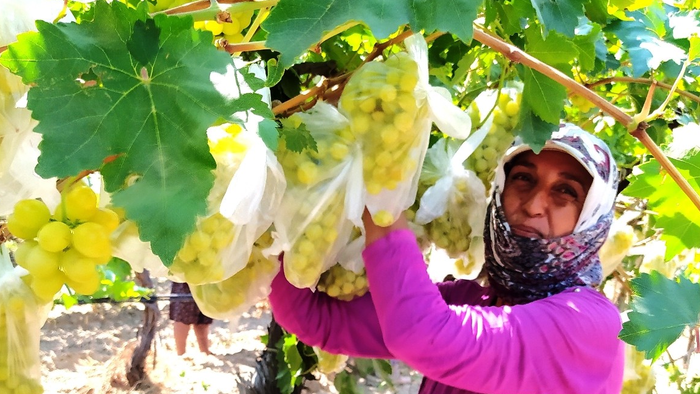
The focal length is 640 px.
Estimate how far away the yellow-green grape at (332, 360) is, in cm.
185.7
